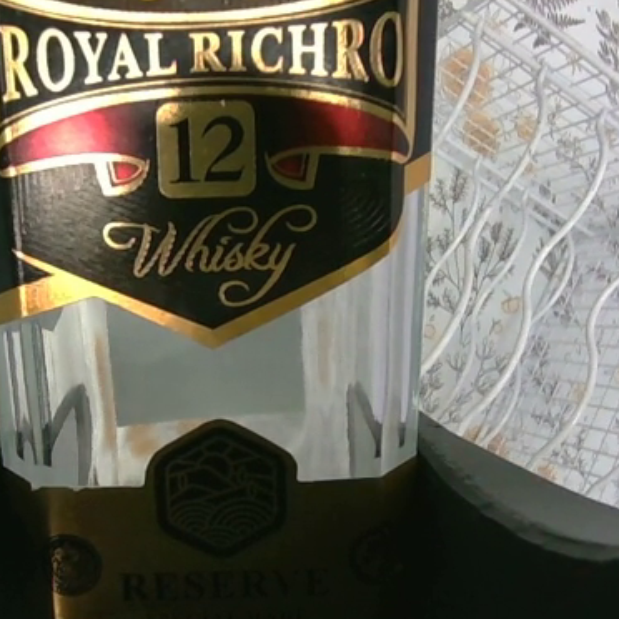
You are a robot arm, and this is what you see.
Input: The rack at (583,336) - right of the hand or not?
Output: yes
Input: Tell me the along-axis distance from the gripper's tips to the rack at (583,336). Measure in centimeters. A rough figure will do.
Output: 22 centimeters in the pointing direction.
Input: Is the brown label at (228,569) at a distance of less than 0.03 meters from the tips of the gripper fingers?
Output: no
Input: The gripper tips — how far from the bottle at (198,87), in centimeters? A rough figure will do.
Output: 8 centimeters from the fingertips.
